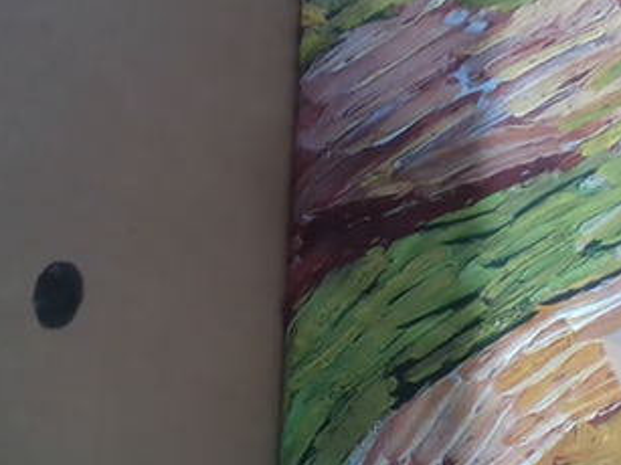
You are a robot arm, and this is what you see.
Query: Say the depth of the spot at pixel x=98, y=271. Measure in cm. Digits only.
Result: 31.3
Query: Taking 20 cm as the threshold, is the spot at pixel x=231, y=59 beyond it from the camera? Answer yes or no.
Result: yes
Query: Work out how far the spot at pixel x=399, y=89 is from the camera's viewpoint. Measure in cm. Digits only.
Result: 42.5
Query: What is the Euclidean distance between the spot at pixel x=533, y=249 and the spot at pixel x=399, y=89, in cm? Digits only.
Result: 9.7
Query: the spot at pixel x=533, y=249 further than 20 cm from cam
Answer yes or no.
Result: yes
Query: distance camera the spot at pixel x=294, y=178
Measure in cm. Digits only.
Result: 42.3
Query: What's the range from the camera to the spot at pixel x=617, y=405, in cm? Digits only.
Result: 41.5
Query: 50 cm: is the spot at pixel x=75, y=267 farther than that from the camera? Answer yes or no.
Result: no
